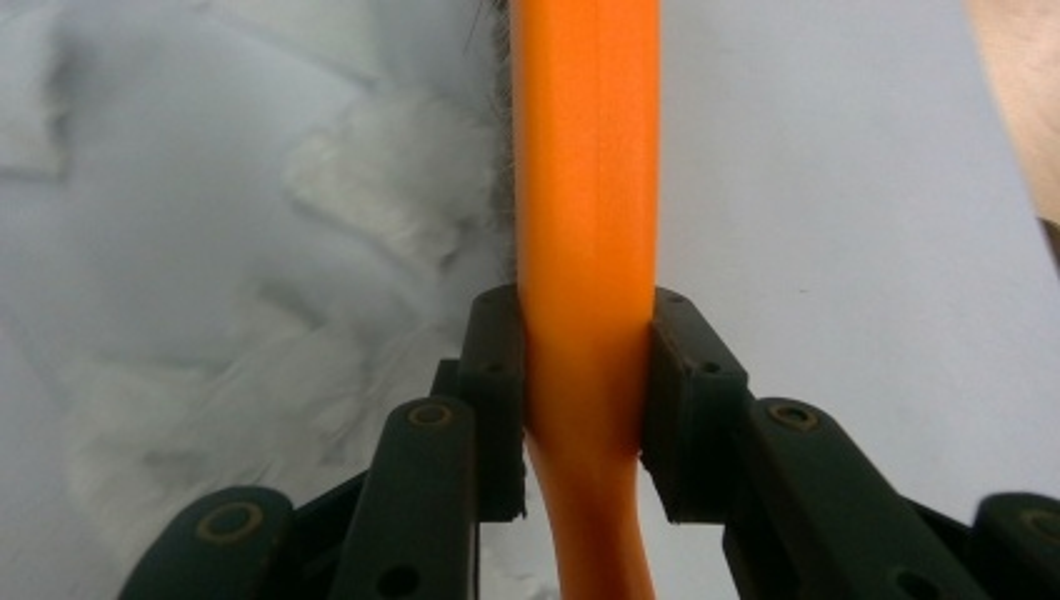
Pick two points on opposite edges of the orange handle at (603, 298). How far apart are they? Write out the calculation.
Actual size ≈ 2.1 cm
Edges: (521, 301), (651, 297)
Size in pixels = √((651 − 521)² + (301 − 297)²) = 130 px
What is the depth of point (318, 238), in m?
0.143
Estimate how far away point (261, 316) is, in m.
0.140
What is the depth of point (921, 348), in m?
0.191
